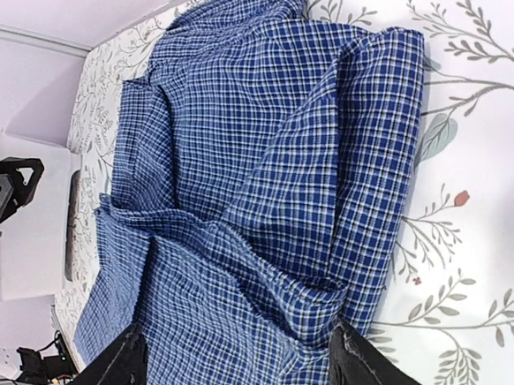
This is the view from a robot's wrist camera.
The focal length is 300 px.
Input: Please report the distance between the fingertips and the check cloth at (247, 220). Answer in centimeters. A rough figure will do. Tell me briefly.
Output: About 8 centimeters straight-line.
